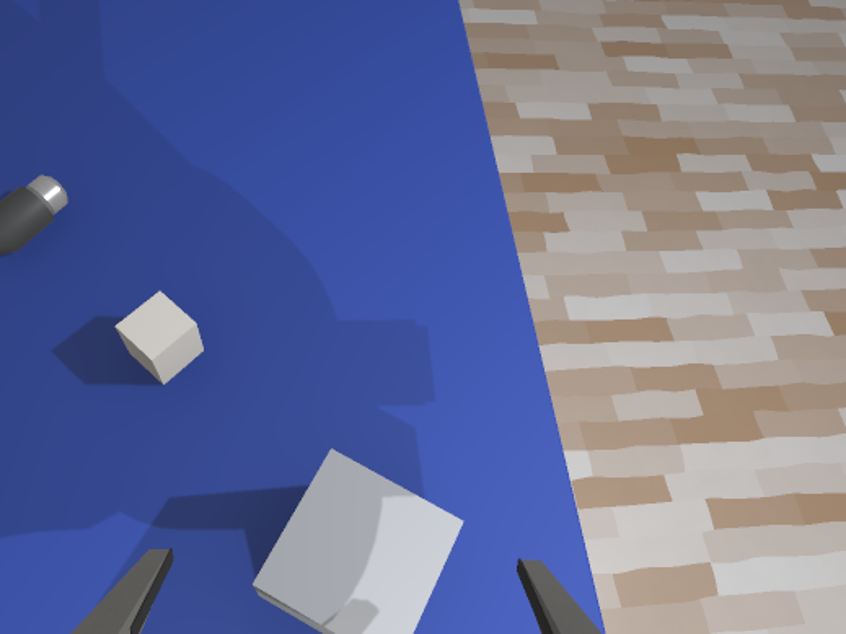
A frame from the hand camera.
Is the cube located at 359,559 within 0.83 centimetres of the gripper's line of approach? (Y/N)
N.
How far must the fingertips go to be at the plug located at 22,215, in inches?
Approx. 9.3 inches.
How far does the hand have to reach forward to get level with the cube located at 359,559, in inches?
Approx. 1.1 inches.
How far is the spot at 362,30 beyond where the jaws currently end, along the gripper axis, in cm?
Approx. 29.4 centimetres.
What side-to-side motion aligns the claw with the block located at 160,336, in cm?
Left 8.3 centimetres.
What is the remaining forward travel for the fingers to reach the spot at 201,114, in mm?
Approx. 231 millimetres.
